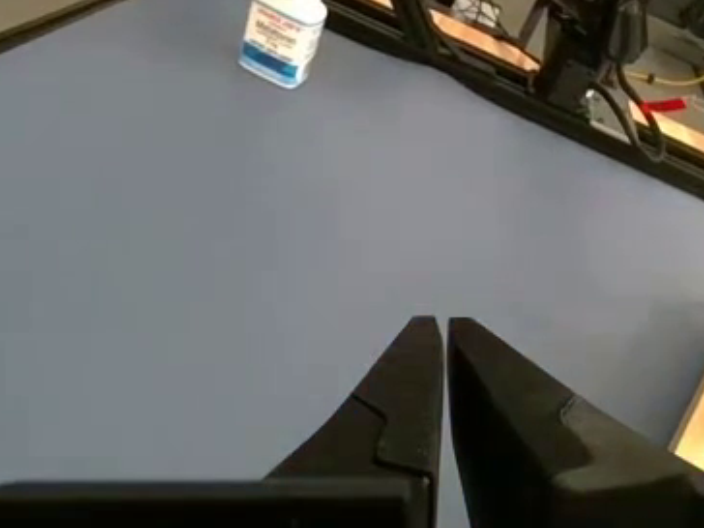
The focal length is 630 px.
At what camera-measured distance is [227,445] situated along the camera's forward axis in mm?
254

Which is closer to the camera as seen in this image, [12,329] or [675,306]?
[12,329]

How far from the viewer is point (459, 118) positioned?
53.2cm

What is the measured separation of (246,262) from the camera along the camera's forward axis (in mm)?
332

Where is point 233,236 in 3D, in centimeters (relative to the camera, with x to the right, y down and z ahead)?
(-6.4, -1.5, 34.3)

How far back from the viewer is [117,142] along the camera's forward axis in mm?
372

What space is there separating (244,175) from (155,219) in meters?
0.07

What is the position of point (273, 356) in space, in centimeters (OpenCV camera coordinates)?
(-3.6, 4.3, 29.3)

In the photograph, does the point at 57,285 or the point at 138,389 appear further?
the point at 57,285

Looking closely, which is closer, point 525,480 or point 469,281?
point 525,480

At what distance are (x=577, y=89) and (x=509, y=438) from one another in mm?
556

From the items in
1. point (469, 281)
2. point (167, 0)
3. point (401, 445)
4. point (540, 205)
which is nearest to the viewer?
point (401, 445)

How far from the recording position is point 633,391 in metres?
0.35

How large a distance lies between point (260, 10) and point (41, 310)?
0.908 feet

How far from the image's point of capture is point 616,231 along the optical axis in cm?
47.4

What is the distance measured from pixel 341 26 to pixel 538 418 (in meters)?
0.57

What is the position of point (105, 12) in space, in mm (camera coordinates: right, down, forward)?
(-187, -192, 483)

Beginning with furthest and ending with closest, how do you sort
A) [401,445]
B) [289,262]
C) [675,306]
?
[675,306] > [289,262] > [401,445]

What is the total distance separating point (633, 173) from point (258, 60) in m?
0.35

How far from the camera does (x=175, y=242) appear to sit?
0.33 m

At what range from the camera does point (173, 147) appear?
38.5cm

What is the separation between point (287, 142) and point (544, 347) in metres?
0.21

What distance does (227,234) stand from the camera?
0.34 metres
